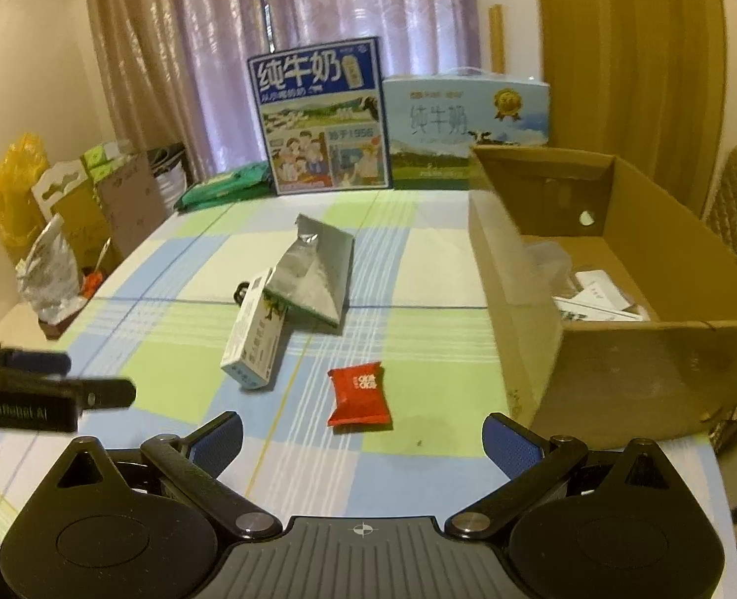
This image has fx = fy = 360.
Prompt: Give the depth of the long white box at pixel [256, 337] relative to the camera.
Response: Roughly 323 millimeters.

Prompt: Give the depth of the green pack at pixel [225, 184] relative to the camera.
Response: Roughly 675 millimeters.

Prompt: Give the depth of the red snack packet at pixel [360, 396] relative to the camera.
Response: Roughly 282 millimeters.

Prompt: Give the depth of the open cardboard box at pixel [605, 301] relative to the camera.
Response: Roughly 280 millimeters.

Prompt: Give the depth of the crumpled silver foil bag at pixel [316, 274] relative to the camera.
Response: Roughly 381 millimeters.

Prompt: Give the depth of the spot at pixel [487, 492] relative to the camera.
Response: Roughly 222 millimeters.

